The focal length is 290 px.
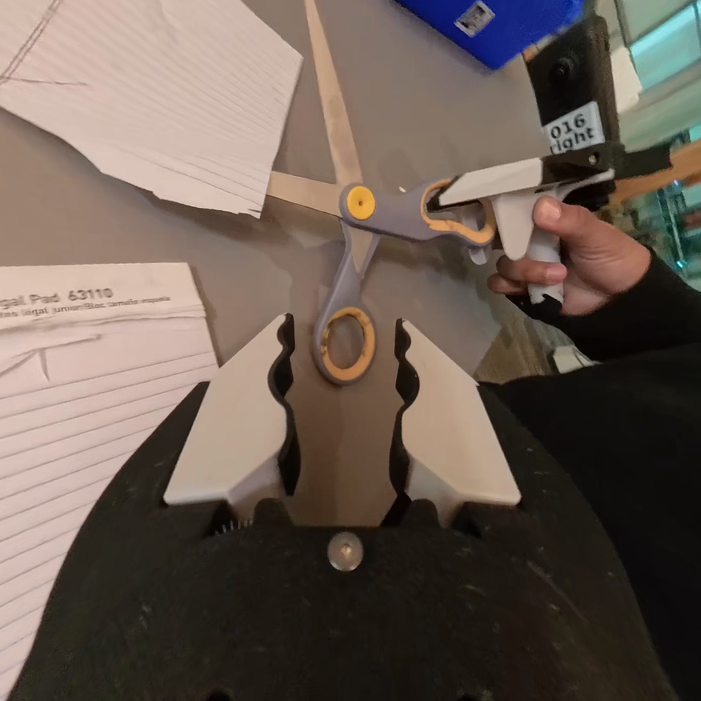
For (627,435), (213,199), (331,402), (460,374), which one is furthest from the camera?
(627,435)

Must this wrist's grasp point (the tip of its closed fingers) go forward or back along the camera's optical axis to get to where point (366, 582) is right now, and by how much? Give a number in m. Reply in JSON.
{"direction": "back", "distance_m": 0.106}

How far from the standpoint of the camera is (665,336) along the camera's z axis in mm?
252

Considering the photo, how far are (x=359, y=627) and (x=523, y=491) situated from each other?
43mm

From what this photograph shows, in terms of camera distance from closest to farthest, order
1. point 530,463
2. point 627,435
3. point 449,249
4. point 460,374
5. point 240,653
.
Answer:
point 240,653
point 530,463
point 460,374
point 627,435
point 449,249

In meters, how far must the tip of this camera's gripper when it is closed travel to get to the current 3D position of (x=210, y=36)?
0.18

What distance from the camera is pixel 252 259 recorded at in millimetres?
167

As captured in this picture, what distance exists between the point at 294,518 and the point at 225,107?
0.23 metres

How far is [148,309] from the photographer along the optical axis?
0.420 feet

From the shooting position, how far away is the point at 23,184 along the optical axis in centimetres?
11.3

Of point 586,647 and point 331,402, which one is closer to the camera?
point 586,647

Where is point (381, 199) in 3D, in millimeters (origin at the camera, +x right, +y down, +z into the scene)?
(18, -85, 166)

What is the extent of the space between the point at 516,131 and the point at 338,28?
375mm

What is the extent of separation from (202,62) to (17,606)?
0.25m

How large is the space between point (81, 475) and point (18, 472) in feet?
0.06

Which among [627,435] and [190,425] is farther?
[627,435]

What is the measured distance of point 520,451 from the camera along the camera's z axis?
2.83 inches

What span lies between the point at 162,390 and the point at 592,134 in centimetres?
33.9

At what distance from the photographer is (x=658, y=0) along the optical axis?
4.20 meters

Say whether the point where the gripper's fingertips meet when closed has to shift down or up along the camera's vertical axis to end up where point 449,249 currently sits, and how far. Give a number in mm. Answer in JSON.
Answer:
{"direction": "up", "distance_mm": 88}

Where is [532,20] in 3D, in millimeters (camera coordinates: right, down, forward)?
(225, -409, 364)

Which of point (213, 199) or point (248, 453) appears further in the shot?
point (213, 199)

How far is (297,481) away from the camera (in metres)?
0.15

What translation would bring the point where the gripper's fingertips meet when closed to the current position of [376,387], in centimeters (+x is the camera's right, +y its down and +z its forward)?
(1.9, 4.1, 6.1)

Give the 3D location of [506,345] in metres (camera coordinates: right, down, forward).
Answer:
(1.261, -0.043, 2.371)

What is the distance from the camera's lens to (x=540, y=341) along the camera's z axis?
2.84m

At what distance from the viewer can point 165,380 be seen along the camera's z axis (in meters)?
0.13
